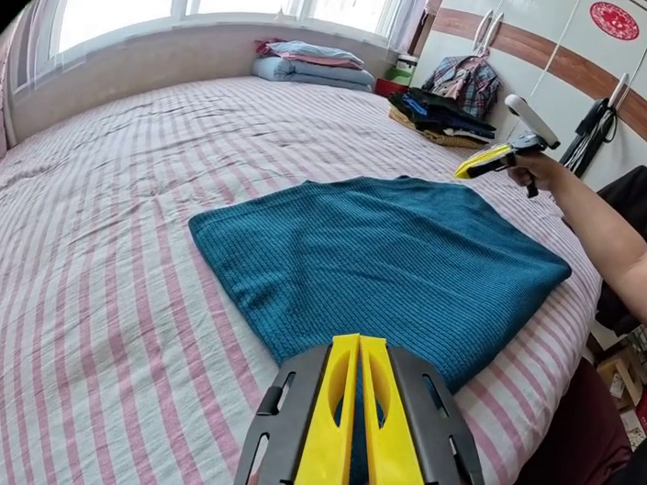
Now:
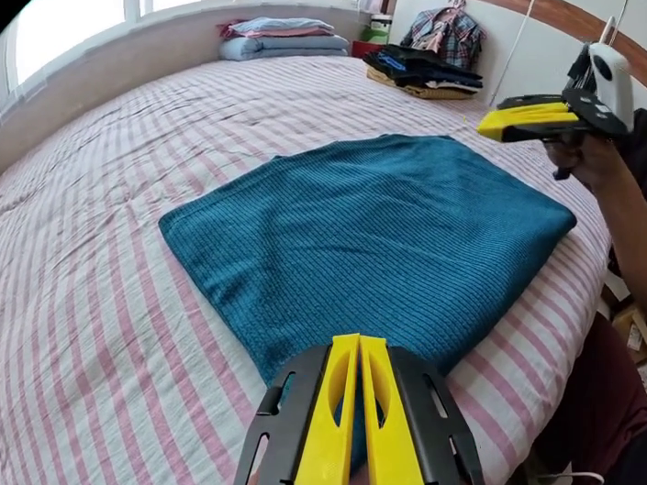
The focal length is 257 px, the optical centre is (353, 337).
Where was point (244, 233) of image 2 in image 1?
[275, 246]
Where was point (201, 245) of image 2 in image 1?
[232, 251]
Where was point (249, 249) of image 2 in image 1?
[279, 262]
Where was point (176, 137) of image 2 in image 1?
[207, 144]
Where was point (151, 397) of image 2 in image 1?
[163, 389]
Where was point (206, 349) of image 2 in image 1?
[228, 350]
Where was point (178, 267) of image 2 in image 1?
[205, 267]
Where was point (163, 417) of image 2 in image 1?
[174, 411]
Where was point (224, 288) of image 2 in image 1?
[254, 294]
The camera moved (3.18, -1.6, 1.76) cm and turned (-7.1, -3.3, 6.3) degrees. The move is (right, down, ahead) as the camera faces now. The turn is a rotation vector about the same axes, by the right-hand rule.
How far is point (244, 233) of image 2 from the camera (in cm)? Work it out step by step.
Same point in image 1: (275, 246)
Lens distortion: too large to triangulate
Depth: about 25.8 cm
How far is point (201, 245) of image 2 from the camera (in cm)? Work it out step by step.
Same point in image 1: (232, 251)
Lens distortion: too large to triangulate
Depth: about 24.8 cm
